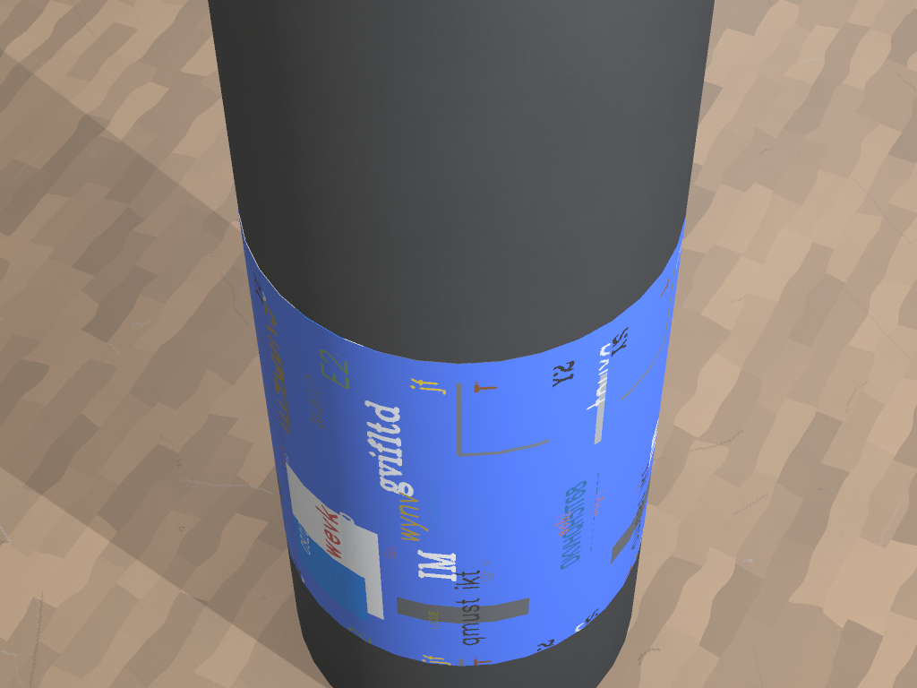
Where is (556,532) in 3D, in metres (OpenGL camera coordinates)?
(0.021, -0.040, -0.396)

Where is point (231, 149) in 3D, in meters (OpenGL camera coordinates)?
(-0.042, 0.036, -0.343)

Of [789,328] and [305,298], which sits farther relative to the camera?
[789,328]

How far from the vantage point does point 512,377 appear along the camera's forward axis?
34.7cm

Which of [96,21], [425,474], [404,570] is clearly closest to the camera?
[425,474]

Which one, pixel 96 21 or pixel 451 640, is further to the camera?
pixel 96 21

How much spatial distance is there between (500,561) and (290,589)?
0.359ft

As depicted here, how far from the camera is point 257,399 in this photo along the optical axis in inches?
20.82

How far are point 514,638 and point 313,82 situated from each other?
173mm

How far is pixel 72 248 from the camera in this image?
1.849 ft

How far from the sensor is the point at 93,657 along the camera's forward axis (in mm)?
479

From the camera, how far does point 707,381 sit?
532mm

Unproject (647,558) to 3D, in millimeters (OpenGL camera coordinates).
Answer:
(50, -57, -496)

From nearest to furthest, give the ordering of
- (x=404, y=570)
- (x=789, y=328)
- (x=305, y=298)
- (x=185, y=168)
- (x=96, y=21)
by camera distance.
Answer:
1. (x=305, y=298)
2. (x=404, y=570)
3. (x=789, y=328)
4. (x=185, y=168)
5. (x=96, y=21)

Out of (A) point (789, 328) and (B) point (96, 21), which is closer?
(A) point (789, 328)

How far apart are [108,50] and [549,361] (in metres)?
0.32

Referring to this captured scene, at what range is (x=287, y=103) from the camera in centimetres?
30.3

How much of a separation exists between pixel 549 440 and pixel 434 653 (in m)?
0.08

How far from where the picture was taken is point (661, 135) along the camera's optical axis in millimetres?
317

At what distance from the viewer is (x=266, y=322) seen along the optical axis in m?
0.37

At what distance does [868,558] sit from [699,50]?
0.719ft

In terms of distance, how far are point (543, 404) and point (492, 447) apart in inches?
0.58

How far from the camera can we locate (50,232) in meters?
0.57
